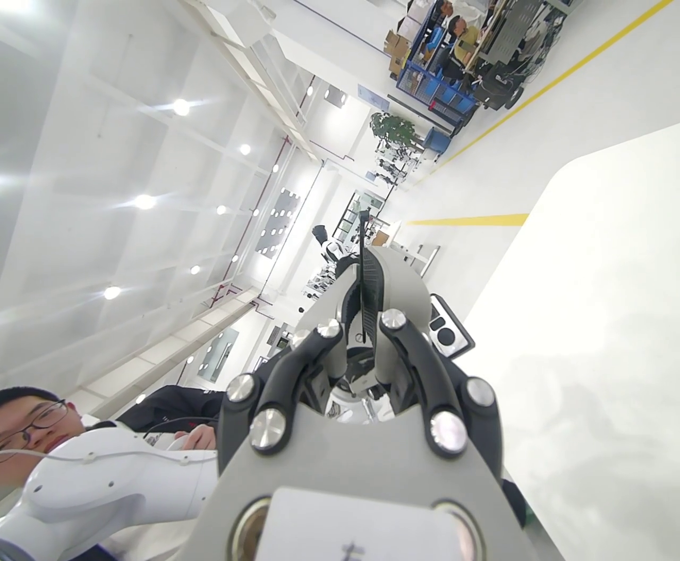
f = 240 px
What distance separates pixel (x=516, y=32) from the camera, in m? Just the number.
2.88
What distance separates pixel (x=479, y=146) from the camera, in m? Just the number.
3.35
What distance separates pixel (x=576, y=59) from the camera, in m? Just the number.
2.12
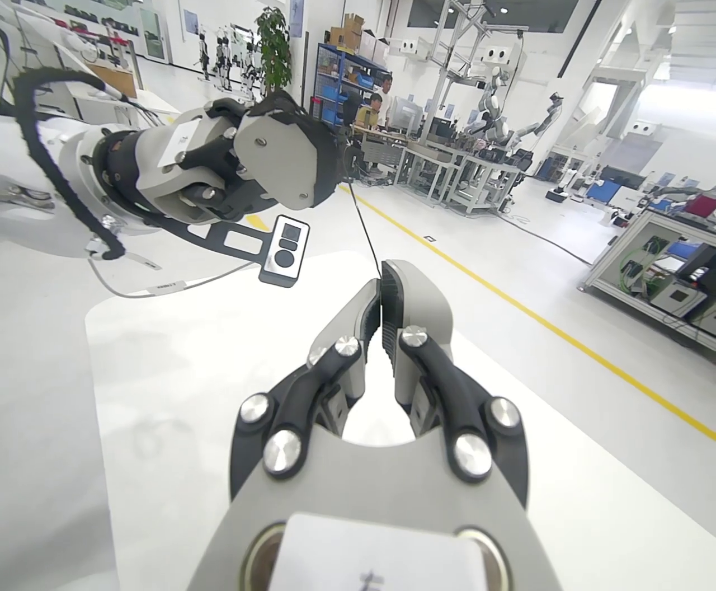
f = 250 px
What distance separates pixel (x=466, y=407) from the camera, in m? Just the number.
0.06
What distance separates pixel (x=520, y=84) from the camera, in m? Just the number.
5.09
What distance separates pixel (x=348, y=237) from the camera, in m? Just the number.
2.40
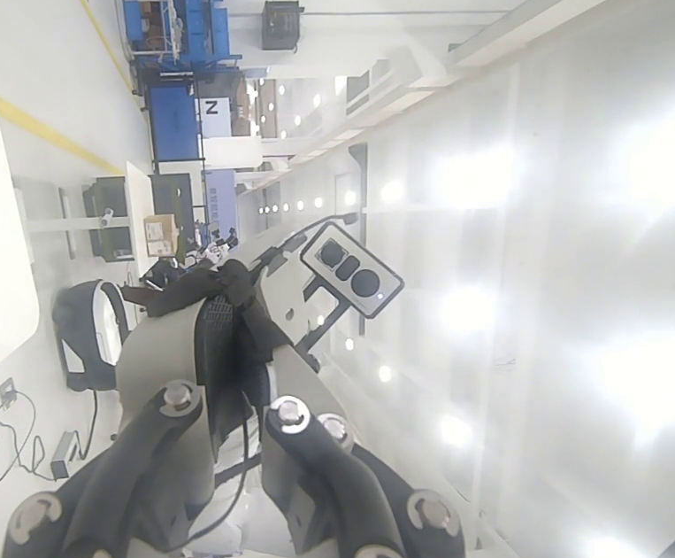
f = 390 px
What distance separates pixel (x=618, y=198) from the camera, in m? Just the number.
4.25
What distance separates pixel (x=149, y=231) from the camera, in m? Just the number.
2.14
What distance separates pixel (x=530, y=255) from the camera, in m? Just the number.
4.79
